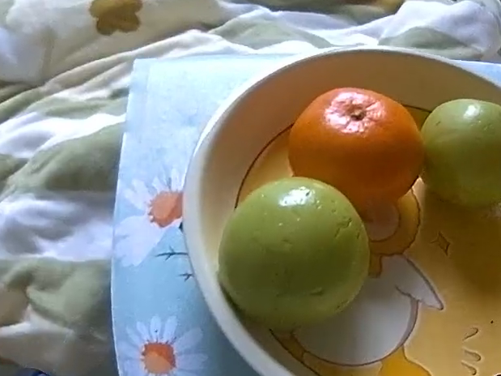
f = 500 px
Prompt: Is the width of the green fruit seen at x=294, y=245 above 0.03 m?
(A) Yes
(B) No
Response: A

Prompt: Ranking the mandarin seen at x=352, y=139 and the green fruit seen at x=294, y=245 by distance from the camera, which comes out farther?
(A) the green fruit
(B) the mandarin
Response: B

